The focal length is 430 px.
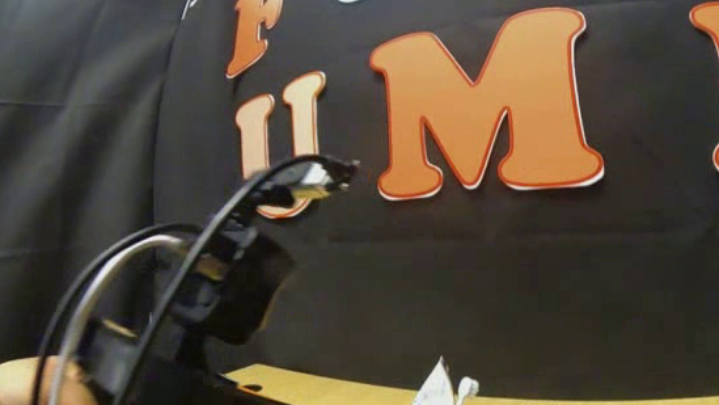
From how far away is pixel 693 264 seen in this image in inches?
15.56

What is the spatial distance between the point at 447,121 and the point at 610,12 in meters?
0.30

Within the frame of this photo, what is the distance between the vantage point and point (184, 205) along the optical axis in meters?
0.99

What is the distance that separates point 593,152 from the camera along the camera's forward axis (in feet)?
1.53

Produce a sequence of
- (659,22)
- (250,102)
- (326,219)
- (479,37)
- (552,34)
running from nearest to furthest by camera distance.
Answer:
(659,22), (552,34), (479,37), (326,219), (250,102)

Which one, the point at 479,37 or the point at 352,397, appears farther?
the point at 352,397

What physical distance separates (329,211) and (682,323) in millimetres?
598

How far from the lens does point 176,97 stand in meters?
1.05

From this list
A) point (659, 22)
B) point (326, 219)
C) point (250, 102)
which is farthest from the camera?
point (250, 102)

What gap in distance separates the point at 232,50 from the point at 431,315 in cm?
86.1

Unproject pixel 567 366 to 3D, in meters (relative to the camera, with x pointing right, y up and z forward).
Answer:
(0.287, -0.268, 0.507)

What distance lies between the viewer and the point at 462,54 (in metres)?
0.58

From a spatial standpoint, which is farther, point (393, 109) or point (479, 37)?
point (393, 109)

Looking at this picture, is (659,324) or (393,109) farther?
(393,109)

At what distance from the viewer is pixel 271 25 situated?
0.90m

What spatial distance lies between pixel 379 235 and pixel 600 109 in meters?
0.40

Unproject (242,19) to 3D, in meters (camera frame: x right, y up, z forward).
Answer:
(-0.345, 0.535, 0.986)

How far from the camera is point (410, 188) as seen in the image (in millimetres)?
640

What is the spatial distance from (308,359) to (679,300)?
68.8 cm

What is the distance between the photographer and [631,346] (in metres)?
0.45

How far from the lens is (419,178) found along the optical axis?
628 millimetres

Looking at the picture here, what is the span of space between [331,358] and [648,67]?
0.77 m

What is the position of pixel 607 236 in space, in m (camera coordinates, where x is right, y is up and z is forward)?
(0.311, -0.045, 0.465)
